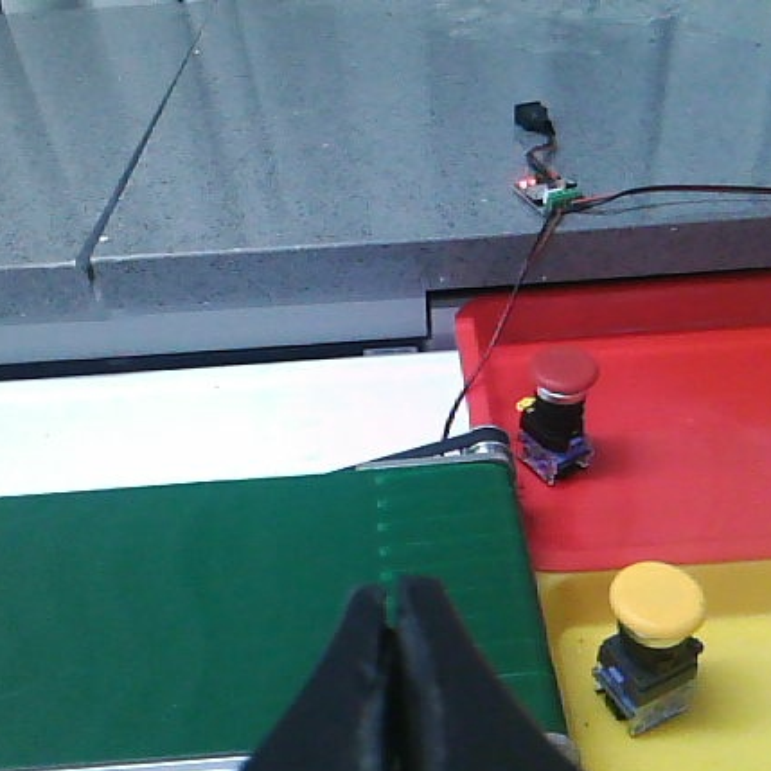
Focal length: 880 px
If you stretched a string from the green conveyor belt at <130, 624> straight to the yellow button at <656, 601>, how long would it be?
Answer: 22.0 centimeters
